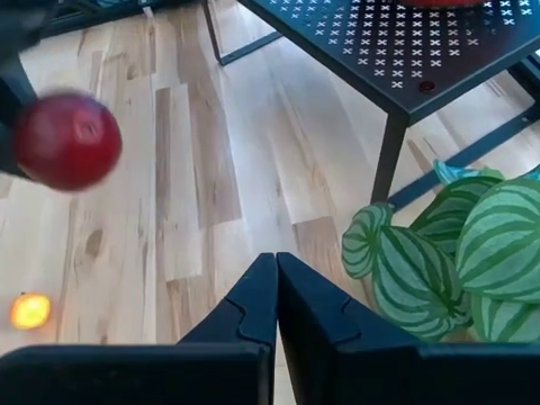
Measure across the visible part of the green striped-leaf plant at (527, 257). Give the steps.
Physical size: about 5.7 cm
Opposite edges: (522, 302), (536, 180)
Apparent size = sqrt((536 - 522)^2 + (302 - 180)^2) = 123 px
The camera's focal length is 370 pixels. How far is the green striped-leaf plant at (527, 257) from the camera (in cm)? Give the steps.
Distance from the camera = focal length * physical size / apparent size = 370 * 5.7 / 123 = 17.1 cm
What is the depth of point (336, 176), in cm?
36.6
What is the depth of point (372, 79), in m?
0.235
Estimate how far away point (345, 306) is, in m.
0.071
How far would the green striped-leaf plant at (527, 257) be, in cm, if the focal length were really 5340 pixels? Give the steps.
Distance from the camera = focal length * physical size / apparent size = 5340 * 5.7 / 123 = 247.5 cm
